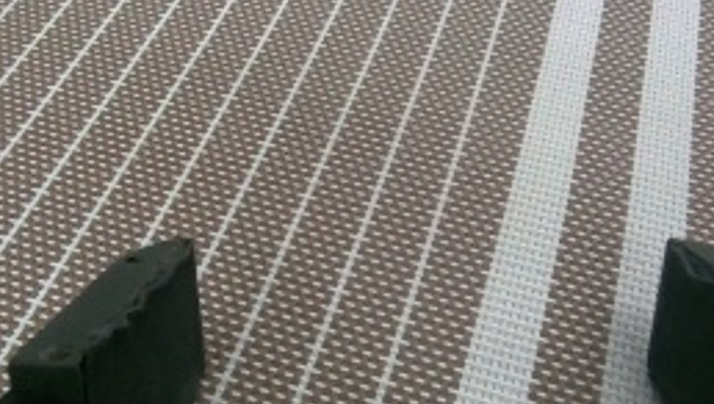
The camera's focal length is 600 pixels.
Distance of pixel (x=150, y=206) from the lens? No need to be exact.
Approx. 12 cm.
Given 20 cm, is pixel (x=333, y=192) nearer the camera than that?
Yes.
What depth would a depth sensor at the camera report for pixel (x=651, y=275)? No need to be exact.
Approx. 11 cm.
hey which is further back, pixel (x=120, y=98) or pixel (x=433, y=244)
Pixel (x=120, y=98).
